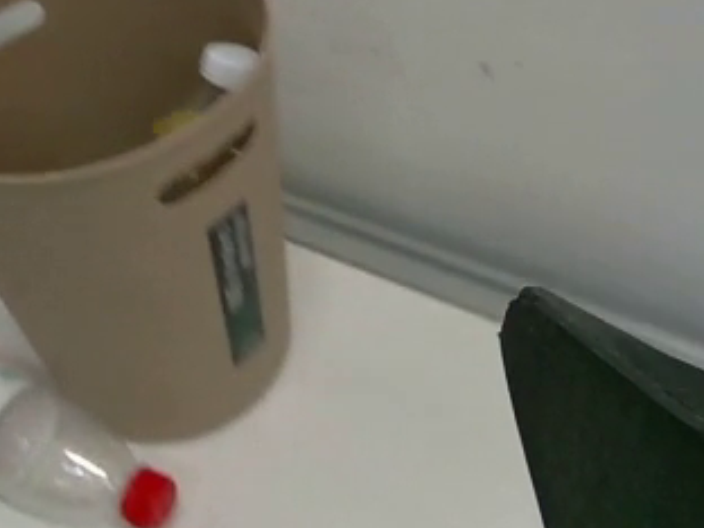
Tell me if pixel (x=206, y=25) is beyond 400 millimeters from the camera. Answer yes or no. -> Yes
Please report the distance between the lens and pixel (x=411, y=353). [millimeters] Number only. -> 581
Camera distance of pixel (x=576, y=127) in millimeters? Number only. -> 544
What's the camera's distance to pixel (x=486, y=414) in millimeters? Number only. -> 551
